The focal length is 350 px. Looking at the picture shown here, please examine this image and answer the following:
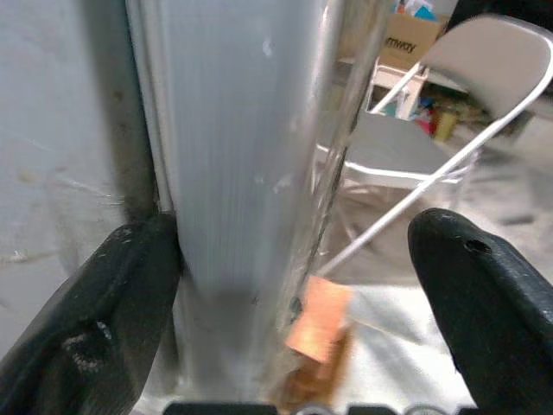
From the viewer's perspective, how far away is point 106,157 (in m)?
0.082

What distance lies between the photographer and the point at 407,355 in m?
0.928

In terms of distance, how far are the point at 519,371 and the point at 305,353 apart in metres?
0.724

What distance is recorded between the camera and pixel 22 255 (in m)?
0.093

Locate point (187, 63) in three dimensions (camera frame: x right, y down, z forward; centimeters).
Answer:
(-1.7, -2.7, 6.7)

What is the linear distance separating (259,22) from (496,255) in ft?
0.213

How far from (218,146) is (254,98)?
0.013 meters

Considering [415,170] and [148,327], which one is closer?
[148,327]

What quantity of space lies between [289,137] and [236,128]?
11 mm

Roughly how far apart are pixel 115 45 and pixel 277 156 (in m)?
0.040

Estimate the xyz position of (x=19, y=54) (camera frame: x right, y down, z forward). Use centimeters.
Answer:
(-5.0, -2.9, 6.8)

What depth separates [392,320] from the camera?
38.45 inches

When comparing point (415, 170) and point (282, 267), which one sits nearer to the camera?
point (282, 267)

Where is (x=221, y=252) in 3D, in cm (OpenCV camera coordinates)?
(-1.4, 1.2, 8.9)

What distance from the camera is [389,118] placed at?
3.428ft

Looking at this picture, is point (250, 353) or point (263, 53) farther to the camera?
point (250, 353)

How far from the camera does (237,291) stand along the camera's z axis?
98mm

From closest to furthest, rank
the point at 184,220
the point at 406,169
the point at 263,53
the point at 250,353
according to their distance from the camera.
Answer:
the point at 263,53 < the point at 184,220 < the point at 250,353 < the point at 406,169

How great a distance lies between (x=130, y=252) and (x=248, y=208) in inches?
1.07

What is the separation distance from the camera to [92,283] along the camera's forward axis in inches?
2.50

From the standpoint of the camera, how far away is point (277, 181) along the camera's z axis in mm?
80

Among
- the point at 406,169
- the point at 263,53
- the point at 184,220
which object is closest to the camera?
the point at 263,53

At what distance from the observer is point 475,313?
0.237 feet
